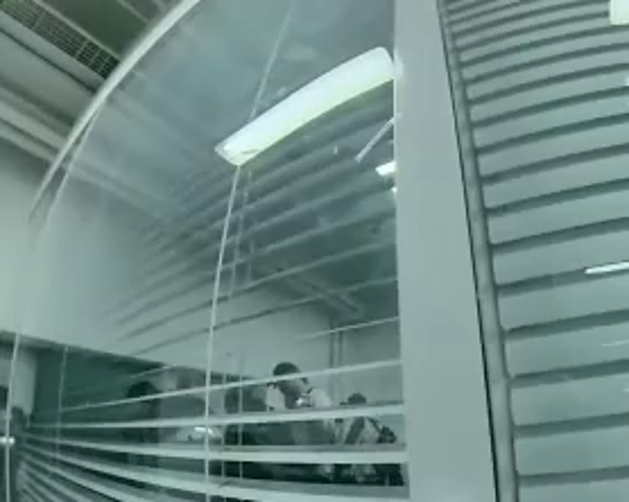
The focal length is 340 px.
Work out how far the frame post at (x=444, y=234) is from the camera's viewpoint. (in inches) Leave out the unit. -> 5.3
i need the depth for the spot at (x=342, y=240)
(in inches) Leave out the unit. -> 8.6
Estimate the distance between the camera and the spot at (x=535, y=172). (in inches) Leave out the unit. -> 6.1
